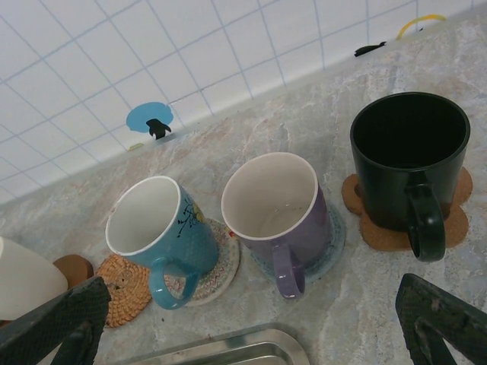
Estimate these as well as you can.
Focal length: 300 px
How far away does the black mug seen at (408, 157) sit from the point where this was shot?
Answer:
29.2 cm.
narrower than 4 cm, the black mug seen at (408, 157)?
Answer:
No.
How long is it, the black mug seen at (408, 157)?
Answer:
Looks like 11.9 cm.
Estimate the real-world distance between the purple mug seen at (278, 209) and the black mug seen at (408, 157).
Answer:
Just about 14.1 cm.
